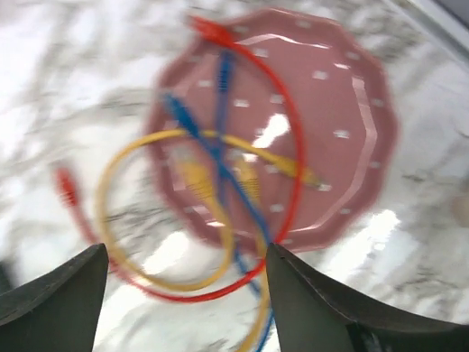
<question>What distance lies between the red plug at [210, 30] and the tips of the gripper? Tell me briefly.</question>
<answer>approx 23.4 cm</answer>
